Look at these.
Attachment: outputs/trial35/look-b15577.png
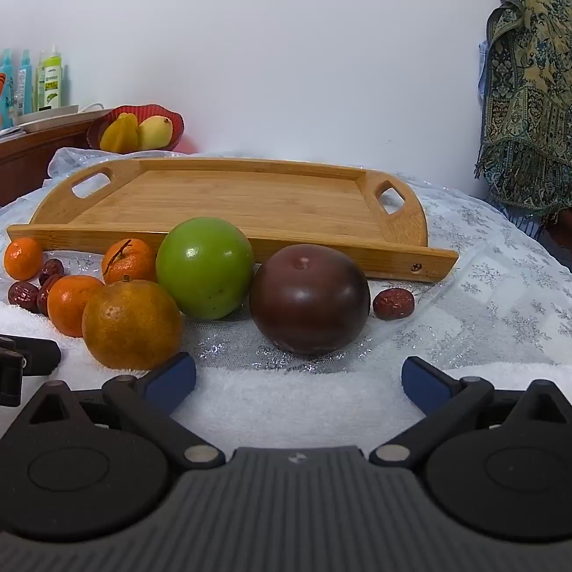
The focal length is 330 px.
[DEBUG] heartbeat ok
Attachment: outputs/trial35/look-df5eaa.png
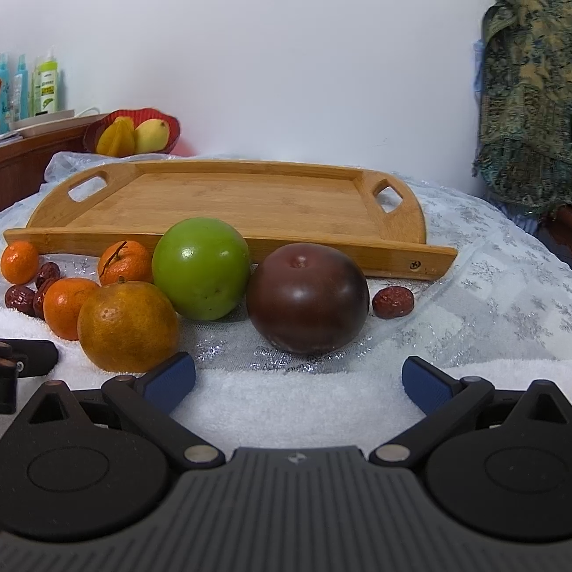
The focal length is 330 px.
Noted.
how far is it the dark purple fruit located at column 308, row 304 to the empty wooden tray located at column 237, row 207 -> Approximately 19 cm.
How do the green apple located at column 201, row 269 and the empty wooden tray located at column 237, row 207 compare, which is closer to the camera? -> That would be the green apple.
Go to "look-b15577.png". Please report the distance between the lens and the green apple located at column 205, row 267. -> Its depth is about 16 cm.
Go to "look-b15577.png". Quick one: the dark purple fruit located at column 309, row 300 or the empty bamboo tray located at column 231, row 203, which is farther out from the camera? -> The empty bamboo tray.
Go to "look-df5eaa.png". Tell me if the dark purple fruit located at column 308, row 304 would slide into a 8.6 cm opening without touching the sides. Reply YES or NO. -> YES.
